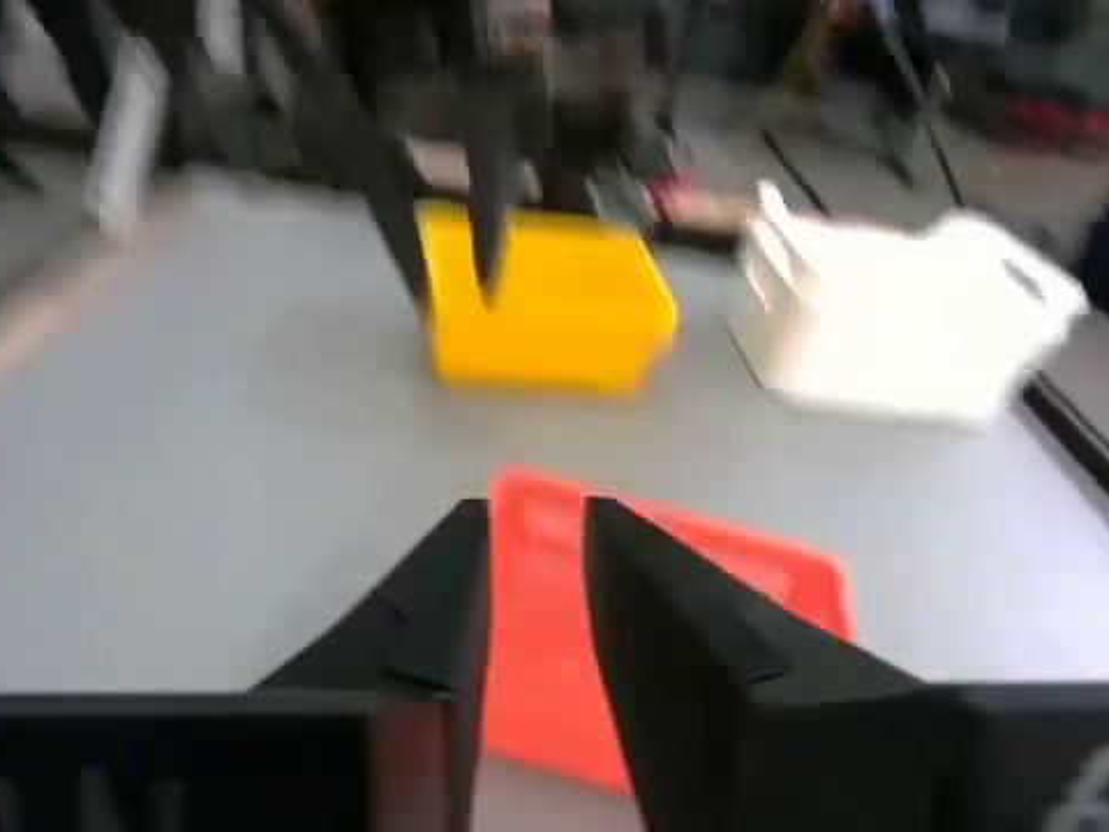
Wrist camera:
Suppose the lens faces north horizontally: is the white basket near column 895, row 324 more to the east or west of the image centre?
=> East
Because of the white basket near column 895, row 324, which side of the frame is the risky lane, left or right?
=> Right
